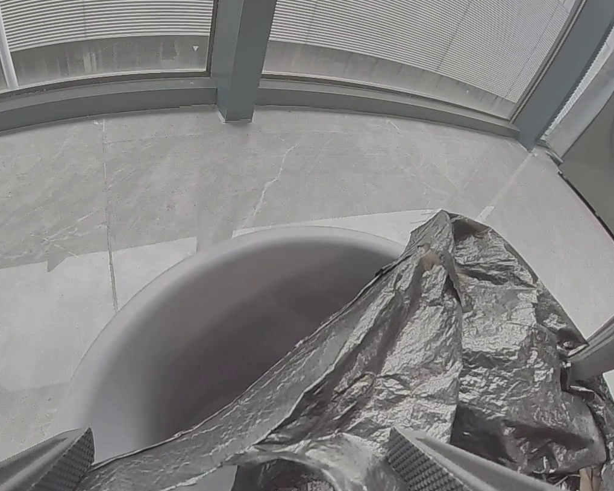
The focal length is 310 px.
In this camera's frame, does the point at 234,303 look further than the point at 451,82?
No

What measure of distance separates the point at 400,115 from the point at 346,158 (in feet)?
1.447

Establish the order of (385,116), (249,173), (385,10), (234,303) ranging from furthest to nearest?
(385,116), (385,10), (249,173), (234,303)

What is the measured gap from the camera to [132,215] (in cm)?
42.2

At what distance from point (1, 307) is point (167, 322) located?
1.167ft

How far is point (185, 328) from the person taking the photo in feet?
0.399

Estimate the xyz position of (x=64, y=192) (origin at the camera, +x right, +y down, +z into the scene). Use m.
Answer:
(-0.385, -0.097, 0.408)

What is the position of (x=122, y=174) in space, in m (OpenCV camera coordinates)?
(-0.309, -0.130, 0.471)

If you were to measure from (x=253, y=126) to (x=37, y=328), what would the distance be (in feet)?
1.943

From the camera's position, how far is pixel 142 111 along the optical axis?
0.615 metres

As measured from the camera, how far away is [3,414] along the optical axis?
0.646 ft

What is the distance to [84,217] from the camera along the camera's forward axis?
39.0cm

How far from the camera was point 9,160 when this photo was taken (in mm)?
410

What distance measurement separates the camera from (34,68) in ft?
1.531

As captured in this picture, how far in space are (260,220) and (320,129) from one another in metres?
0.383

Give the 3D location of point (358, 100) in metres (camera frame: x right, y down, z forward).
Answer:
(0.160, -0.421, 0.894)

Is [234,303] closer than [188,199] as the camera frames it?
Yes

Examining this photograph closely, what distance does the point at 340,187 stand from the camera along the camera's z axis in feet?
2.060

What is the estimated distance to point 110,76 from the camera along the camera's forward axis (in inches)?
22.96

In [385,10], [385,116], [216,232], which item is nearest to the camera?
[216,232]

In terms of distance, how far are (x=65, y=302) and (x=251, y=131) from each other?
1.698 feet

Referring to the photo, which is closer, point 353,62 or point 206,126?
point 206,126

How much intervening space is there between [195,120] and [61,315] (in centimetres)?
50.5
